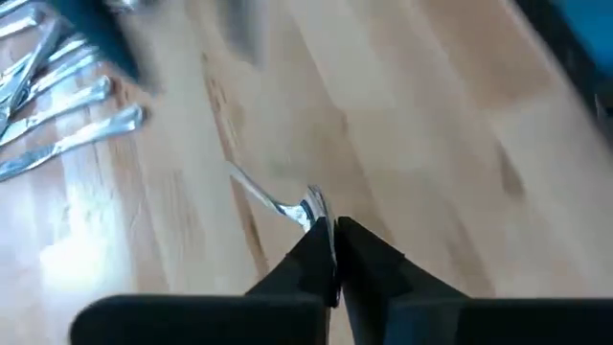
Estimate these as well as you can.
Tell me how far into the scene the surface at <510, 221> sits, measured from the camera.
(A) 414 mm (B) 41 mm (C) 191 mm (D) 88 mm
(C)

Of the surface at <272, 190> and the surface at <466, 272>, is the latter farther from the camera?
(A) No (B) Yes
(A)

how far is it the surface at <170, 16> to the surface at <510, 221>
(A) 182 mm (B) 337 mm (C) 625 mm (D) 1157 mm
(B)

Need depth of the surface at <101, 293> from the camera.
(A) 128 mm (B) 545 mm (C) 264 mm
(C)

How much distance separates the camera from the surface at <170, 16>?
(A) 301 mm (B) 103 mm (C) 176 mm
(A)

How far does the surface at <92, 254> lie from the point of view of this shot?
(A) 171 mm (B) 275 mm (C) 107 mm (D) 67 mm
(B)

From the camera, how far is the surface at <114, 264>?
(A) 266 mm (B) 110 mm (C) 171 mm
(A)

